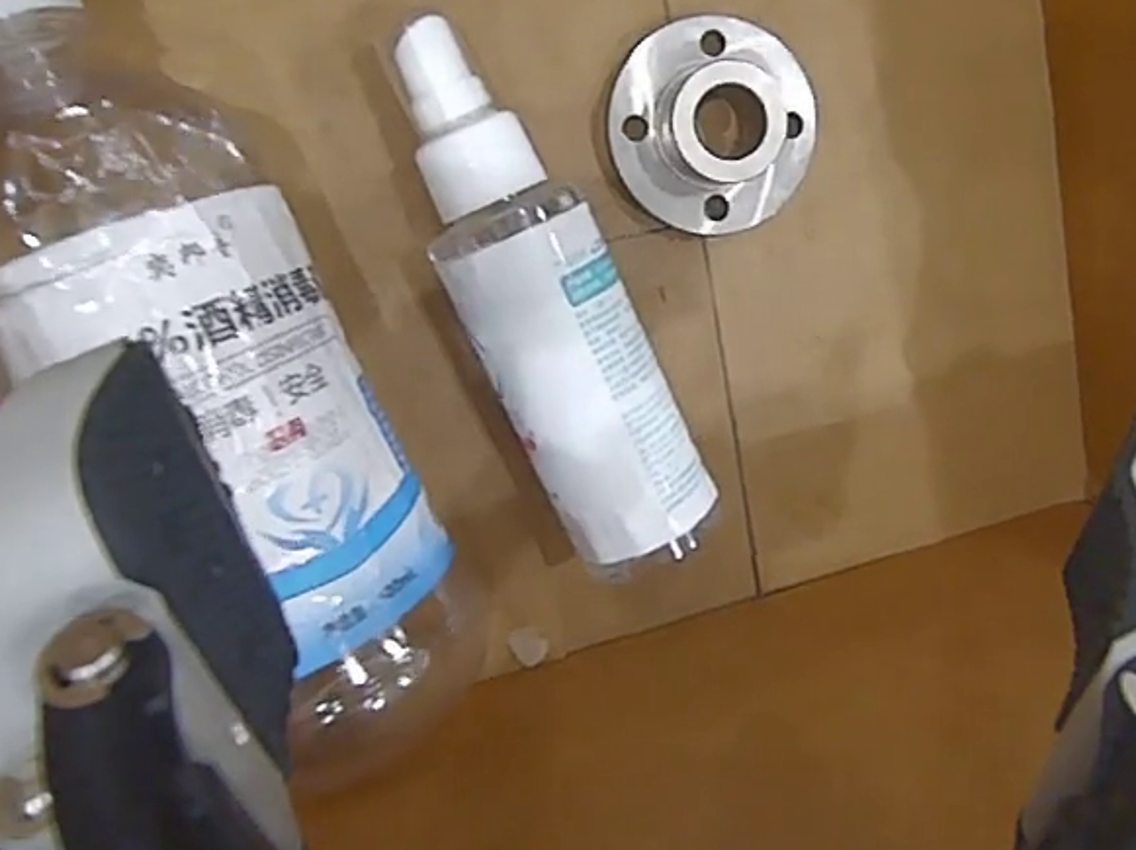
Quick one: is the round metal flange under 3.2 cm wide?
=> Nope.
How far away from the viewer does the small spray bottle sit?
=> 21.4 cm.
What's the camera depth reading for the round metal flange?
=> 25.2 cm.
